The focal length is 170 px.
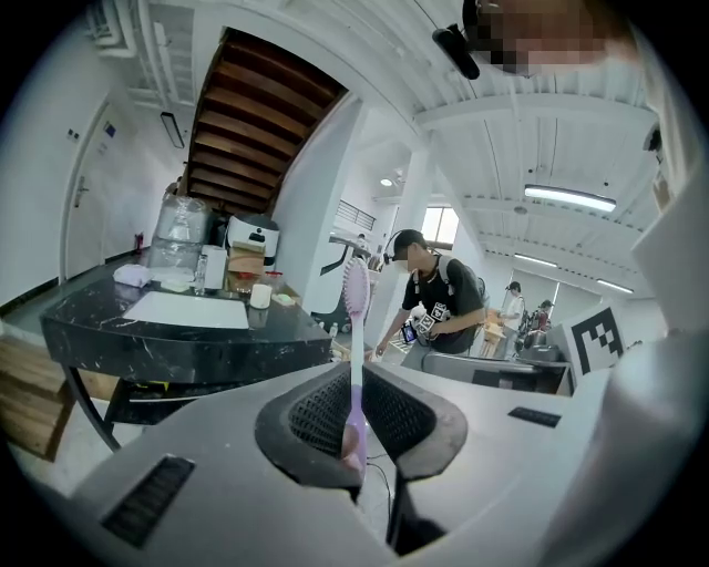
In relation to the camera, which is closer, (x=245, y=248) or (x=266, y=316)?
(x=266, y=316)

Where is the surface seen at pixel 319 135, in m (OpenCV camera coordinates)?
(-0.450, -1.910, 1.732)

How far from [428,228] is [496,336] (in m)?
5.264

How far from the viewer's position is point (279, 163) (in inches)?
71.97

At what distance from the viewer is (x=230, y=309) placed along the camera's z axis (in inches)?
24.00

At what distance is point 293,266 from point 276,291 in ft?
0.961

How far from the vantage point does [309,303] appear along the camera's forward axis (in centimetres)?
137.9

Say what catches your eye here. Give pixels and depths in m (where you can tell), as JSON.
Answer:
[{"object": "cup", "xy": [260, 296], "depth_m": 0.691}, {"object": "toothbrush", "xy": [355, 333]}, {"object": "black table", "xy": [167, 333]}, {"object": "water jug", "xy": [178, 234]}, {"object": "white sheet", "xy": [189, 311]}]

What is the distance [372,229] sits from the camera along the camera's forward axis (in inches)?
293.92

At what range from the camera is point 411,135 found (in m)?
1.436

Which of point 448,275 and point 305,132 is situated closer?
point 448,275

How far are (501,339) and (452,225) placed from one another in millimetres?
4951

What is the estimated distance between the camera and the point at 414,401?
6.2 centimetres

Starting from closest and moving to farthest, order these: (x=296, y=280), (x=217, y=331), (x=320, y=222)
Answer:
(x=217, y=331), (x=320, y=222), (x=296, y=280)

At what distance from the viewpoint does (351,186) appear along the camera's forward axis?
611.9cm

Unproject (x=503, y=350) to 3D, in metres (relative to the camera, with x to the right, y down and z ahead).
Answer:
(2.644, 1.206, 2.265)

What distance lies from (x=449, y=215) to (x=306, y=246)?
649.4 cm

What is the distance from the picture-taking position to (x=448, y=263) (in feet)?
2.858
